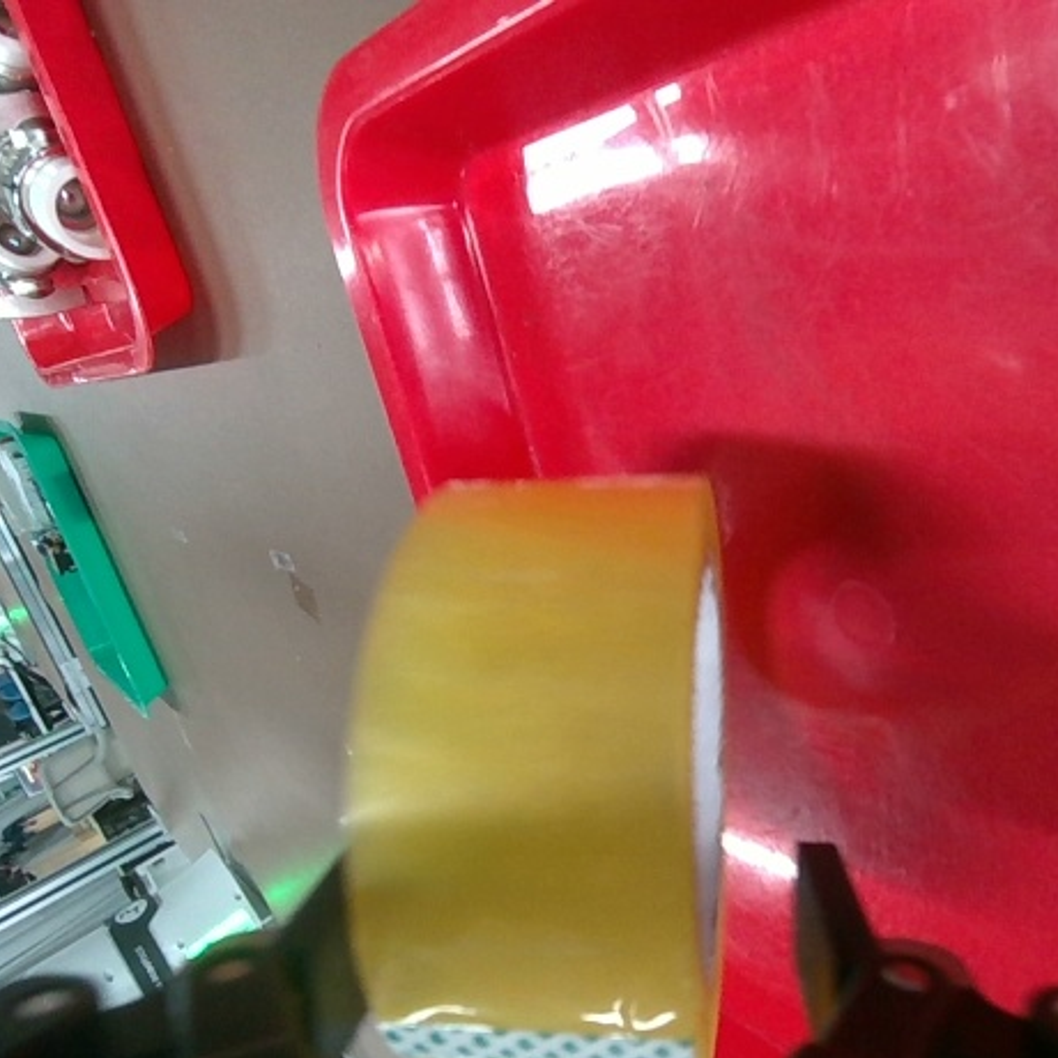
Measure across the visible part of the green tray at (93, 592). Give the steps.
Physical size ≈ 31.4 cm
Opposite edges: (18, 427), (148, 709)
Apparent size = √((148 - 18)² + (709 - 427)²) = 311 px
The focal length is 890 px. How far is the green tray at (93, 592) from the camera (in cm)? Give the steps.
Depth = focal length × physical size / apparent size = 890 × 31.4 / 311 = 89.9 cm
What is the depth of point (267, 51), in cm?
28.2
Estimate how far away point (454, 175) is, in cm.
22.8
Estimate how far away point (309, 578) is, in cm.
46.0
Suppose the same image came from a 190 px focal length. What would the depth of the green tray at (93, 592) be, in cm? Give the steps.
Depth = focal length × physical size / apparent size = 190 × 31.4 / 311 = 19.2 cm
